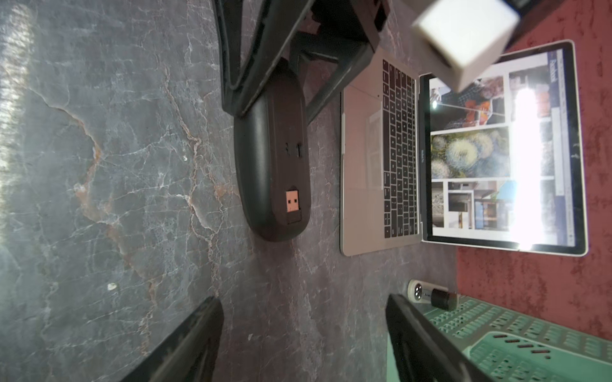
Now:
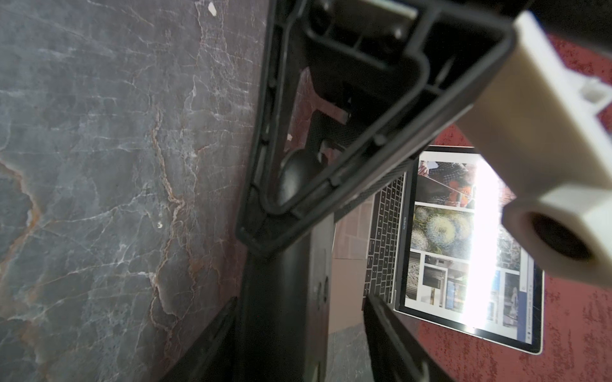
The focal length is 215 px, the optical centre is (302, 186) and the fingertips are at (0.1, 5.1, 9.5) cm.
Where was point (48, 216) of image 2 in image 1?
[106, 151]
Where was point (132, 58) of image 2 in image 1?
[137, 26]
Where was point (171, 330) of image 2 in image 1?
[210, 240]
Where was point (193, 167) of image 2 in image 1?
[202, 111]
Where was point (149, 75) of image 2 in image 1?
[152, 38]
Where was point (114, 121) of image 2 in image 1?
[134, 77]
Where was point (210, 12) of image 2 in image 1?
out of view
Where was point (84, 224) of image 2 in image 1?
[131, 157]
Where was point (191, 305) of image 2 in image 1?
[222, 223]
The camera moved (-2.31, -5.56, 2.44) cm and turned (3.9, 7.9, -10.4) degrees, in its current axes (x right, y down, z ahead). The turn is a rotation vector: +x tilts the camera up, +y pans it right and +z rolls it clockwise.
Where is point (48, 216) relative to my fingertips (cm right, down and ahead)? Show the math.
In image 1: (106, 151)
Lens distortion: small
With the camera's turn undone = (106, 151) rotated by (-3.9, -7.9, 10.4) degrees = (58, 119)
Parallax in y = 119 − 216 = -97 px
Pixels from centre = 119 − 186 = -67 px
Depth = (focal length × move down − pixels from centre × move ahead) / parallax = (215 × (-5.56) − (-67) × 2.44) / (-97) = (-1195.4 − (-163.48)) / (-97) = -1031.92 / (-97) = 10.6 cm
Right of the camera = (x − centre x) × depth / focal length = (48 − 302) × 10.6 / 215 = -12.5 cm
Down from the camera = (y − centre y) × depth / focal length = (216 − 186) × 10.6 / 215 = 1.5 cm
Offset = (right, down, depth) − fingertips = (-12.5, 1.5, 10.6) − (0.1, 5.1, 9.5) = (-12.6, -3.6, 1.1) cm
If I closed now, would that point be between the fingertips? no
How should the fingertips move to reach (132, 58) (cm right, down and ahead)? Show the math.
In image 1: (137, 26)
Lens distortion: small
With the camera's turn undone = (137, 26) rotated by (-3.9, -7.9, 10.4) degrees = (130, 1)
Parallax in y = 1 − 58 = -57 px
Pixels from centre = 1 − 186 = -185 px
Depth = (focal length × move down − pixels from centre × move ahead) / parallax = (215 × (-5.56) − (-185) × 2.44) / (-57) = (-1195.4 − (-451.4)) / (-57) = -744 / (-57) = 13.1 cm
Right of the camera ≈ -10.4 cm
Down from the camera ≈ -7.3 cm
Offset = (right, down, depth) − fingertips = (-10.4, -7.3, 13.1) − (0.1, 5.1, 9.5) = (-10.5, -12.4, 3.6) cm
If I closed now, would that point be between the fingertips? no
